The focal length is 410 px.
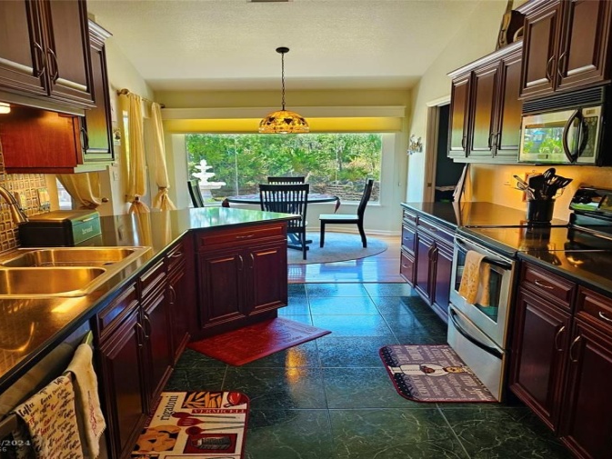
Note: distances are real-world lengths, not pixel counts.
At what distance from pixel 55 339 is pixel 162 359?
116 centimetres

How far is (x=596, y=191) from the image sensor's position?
8.27 feet

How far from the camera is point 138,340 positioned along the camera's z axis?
5.90ft

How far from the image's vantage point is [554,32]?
2.37m

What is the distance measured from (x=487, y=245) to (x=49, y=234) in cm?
239

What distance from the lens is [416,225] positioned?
144 inches

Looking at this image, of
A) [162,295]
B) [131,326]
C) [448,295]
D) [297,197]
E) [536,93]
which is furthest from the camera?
[297,197]

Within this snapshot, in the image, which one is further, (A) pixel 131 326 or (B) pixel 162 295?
(B) pixel 162 295

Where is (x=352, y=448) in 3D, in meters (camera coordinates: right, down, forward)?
(0.21, 1.02, 1.92)

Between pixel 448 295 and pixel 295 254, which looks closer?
pixel 448 295

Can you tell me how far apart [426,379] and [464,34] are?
3.76 meters

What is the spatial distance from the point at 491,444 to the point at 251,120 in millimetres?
5537

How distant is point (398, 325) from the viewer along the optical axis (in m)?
3.30

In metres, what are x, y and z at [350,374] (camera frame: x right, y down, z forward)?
(0.27, 0.90, 2.56)

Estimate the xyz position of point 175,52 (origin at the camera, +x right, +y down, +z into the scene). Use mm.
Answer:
(-1571, -2114, 4759)

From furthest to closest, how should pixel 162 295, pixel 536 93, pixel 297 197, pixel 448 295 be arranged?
pixel 297 197, pixel 448 295, pixel 536 93, pixel 162 295

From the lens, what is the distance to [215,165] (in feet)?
22.7

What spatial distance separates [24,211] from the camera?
7.09 feet

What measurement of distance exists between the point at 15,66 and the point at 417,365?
8.58 feet

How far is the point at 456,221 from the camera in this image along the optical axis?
296 cm

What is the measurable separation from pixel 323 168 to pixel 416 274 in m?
3.85

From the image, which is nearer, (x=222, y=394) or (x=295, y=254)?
(x=222, y=394)

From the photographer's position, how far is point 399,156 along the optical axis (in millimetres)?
6790
